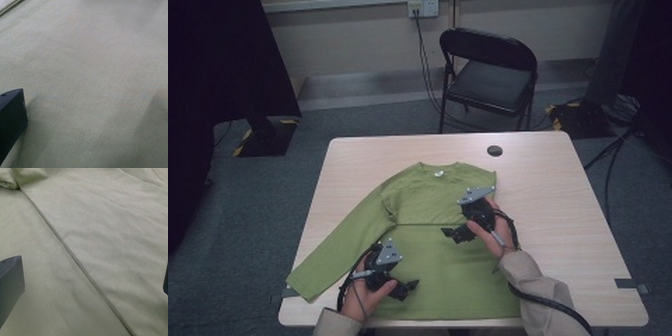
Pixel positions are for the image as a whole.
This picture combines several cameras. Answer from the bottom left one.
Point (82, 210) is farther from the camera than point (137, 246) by 2.5 cm.
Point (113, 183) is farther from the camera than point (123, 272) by 6.3 cm.
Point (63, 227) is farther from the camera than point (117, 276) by 2.8 cm.
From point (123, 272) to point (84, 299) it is 3.9 cm.
